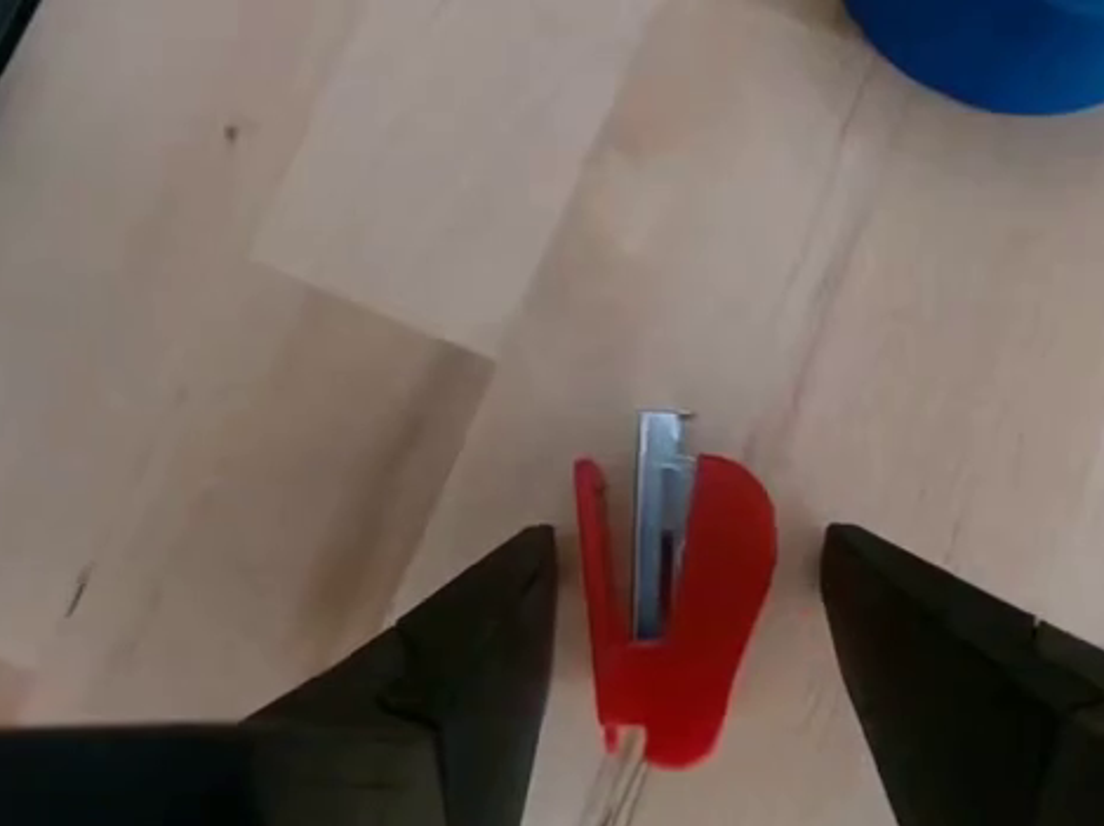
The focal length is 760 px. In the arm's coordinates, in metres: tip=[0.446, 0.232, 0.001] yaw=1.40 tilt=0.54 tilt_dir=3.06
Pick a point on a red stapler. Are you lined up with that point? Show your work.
Red stapler: at (667, 603)
Going straight down, the gripper lands at: (701, 552)
Offset right in the picture ≈ -0.005 m
Offset up in the picture ≈ -0.007 m
Picture right, in the arm's axes = (cos(yaw), sin(yaw)) = (cos(1.40), sin(1.40)) = (0.170, 0.985)
Picture up, in the arm's axes = (-sin(yaw), cos(yaw)) = (-0.985, 0.170)
Move = offset right * picture right + offset up * picture up = -0.005 * (0.170, 0.985) + (-0.007) * (-0.985, 0.170) = (0.006, -0.006) m
New position = tip + move = (0.446, 0.232) + (0.006, -0.006) = (0.452, 0.226) m
Distance to move = sqrt(0.006^2 + (-0.006)^2) = 0.008 m
Lined up (within 0.02 m)? 0.008 < 0.02, so yes
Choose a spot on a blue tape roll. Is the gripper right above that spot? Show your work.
Blue tape roll: at (1032, 50)
Going straight down, the gripper lands at: (701, 552)
Offset right in the picture ≈ 0.050 m
Offset up in the picture ≈ 0.074 m
Picture right, in the arm's axes = (cos(yaw), sin(yaw)) = (cos(1.40), sin(1.40)) = (0.170, 0.985)
Picture up, in the arm's axes = (-sin(yaw), cos(yaw)) = (-0.985, 0.170)
Move = offset right * picture right + offset up * picture up = 0.050 * (0.170, 0.985) + 0.074 * (-0.985, 0.170) = (-0.064, 0.062) m
New position = tip + move = (0.446, 0.232) + (-0.064, 0.062) = (0.382, 0.294) m
Distance to move = sqrt((-0.064)^2 + 0.062^2) = 0.089 m
Lined up (within 0.02 m)? 0.089 >= 0.02, so no
